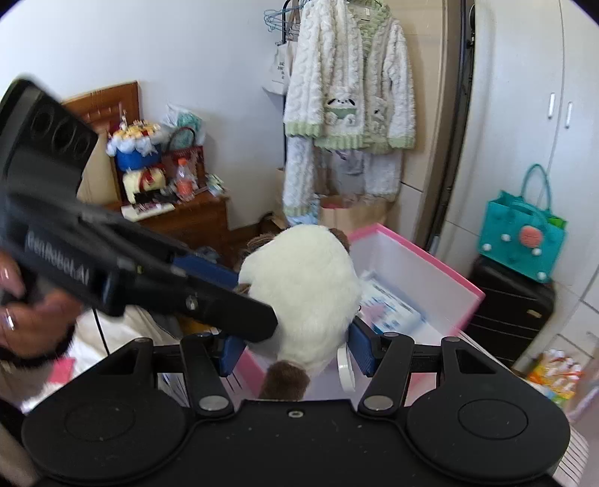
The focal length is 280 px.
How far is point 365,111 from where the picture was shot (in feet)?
3.049

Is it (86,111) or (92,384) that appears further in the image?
(86,111)

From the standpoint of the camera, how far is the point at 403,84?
898mm

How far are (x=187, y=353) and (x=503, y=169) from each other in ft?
3.628

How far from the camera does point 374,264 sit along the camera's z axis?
47.5 centimetres

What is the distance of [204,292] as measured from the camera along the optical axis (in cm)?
10.6

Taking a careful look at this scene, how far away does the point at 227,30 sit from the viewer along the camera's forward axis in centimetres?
99.9

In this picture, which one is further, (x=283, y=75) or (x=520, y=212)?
(x=283, y=75)

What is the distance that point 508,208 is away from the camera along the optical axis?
66.5cm

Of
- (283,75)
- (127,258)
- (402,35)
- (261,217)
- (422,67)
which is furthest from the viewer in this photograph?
(261,217)

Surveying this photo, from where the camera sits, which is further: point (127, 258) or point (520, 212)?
point (520, 212)

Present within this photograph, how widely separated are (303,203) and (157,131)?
701mm

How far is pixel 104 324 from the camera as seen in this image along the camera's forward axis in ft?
2.087

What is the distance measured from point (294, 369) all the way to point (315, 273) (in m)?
0.046

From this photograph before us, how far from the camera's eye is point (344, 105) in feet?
2.868

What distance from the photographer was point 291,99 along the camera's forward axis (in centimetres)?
83.8

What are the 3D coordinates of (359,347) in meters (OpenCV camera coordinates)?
(0.028, 0.037, 0.114)

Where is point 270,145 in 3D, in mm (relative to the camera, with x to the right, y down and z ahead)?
(-144, -662, 1519)

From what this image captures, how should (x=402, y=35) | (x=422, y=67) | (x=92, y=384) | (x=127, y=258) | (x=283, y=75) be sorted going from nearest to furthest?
1. (x=92, y=384)
2. (x=127, y=258)
3. (x=402, y=35)
4. (x=422, y=67)
5. (x=283, y=75)

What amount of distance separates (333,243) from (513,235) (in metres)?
0.868

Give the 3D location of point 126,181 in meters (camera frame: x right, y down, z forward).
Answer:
(-0.735, -0.347, 1.026)

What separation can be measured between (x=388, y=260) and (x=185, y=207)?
0.880 m

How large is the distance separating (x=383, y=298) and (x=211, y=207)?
89.0cm
